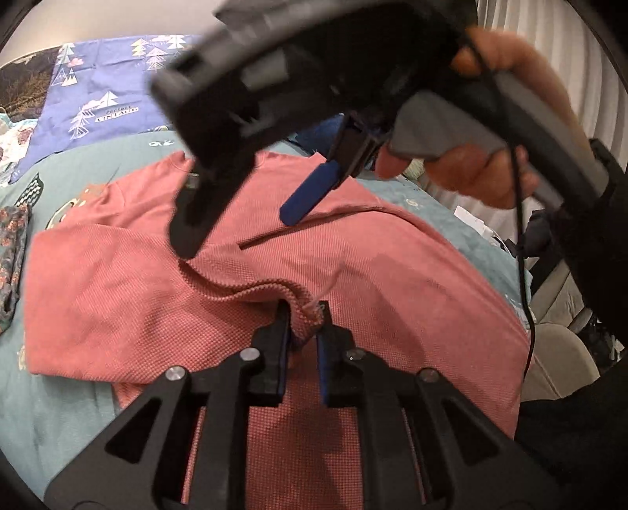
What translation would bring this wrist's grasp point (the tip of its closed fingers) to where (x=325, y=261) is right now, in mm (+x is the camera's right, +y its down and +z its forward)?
(20, -21, 86)

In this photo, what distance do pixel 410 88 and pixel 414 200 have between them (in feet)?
1.394

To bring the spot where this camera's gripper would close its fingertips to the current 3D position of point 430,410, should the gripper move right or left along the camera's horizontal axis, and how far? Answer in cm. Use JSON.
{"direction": "right", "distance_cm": 3.5}

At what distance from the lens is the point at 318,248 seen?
0.229 metres

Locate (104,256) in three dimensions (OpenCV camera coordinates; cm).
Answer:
(-15.5, 0.8, 14.1)

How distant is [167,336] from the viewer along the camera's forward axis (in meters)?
0.110

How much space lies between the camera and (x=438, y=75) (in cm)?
6.3

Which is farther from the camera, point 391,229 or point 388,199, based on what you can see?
point 388,199

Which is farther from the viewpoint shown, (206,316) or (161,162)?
(161,162)

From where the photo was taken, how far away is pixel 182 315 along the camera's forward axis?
0.122 m

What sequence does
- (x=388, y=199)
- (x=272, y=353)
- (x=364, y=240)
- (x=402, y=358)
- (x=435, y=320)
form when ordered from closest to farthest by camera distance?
(x=272, y=353)
(x=402, y=358)
(x=435, y=320)
(x=364, y=240)
(x=388, y=199)

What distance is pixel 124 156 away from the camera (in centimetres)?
32.0

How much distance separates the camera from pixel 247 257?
192mm

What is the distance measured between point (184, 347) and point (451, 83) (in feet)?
0.560

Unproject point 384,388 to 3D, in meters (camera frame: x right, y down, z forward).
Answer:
(0.023, 0.040, 0.058)

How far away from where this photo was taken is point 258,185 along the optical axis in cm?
29.9

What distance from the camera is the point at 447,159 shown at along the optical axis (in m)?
0.074

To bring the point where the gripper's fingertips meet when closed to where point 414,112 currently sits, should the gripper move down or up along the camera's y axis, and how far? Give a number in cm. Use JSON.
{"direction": "up", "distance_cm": 8.5}

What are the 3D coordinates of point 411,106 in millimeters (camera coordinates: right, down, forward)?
(41, -53, 73)

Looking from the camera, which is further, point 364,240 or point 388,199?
point 388,199

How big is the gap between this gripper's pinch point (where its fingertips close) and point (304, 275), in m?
0.066

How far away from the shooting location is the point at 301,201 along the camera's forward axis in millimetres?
144

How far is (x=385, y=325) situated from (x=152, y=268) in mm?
179

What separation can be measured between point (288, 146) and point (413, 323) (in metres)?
0.437

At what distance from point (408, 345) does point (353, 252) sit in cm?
10.8

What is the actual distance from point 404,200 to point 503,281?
0.244 meters

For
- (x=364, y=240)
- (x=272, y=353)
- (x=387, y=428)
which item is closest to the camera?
(x=387, y=428)
